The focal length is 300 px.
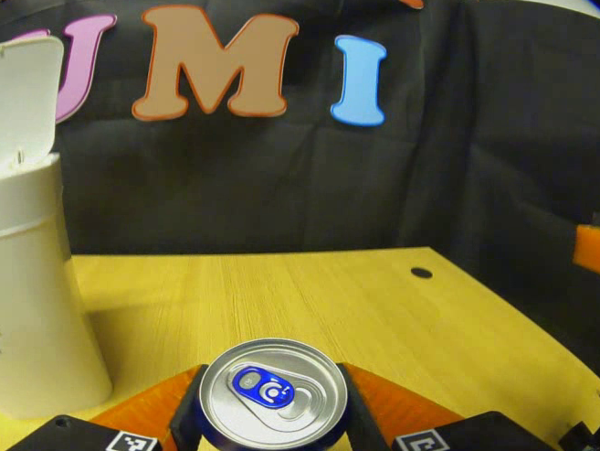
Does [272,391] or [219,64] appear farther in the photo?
[219,64]

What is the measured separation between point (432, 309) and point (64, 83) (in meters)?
0.898

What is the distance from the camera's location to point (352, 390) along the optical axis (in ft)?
0.349

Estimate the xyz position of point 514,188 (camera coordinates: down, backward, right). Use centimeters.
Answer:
(-11.7, -60.2, 56.9)

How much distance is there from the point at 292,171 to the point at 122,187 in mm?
376

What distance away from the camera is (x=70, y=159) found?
441mm

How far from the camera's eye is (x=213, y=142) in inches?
21.79

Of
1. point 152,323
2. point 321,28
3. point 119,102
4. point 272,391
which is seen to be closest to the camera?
point 272,391

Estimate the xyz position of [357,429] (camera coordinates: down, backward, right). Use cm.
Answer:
(8.8, -8.3, 2.5)

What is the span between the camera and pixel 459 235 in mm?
788

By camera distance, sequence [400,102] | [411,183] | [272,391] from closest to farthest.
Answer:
[272,391], [400,102], [411,183]

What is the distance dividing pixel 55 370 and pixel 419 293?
62.2cm

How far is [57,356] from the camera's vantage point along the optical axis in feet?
0.544

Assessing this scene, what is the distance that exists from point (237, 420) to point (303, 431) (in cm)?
2.7

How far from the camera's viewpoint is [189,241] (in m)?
0.634

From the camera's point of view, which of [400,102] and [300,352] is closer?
[300,352]

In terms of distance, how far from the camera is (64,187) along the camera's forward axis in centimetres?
46.1

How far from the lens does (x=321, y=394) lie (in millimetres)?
105

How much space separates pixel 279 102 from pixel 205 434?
62.8 cm

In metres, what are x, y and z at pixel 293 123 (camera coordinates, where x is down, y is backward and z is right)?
(-0.254, -0.596, -0.010)

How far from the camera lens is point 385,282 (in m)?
0.585

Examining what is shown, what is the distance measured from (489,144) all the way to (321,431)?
2.715ft

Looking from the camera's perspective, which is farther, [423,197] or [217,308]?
[423,197]
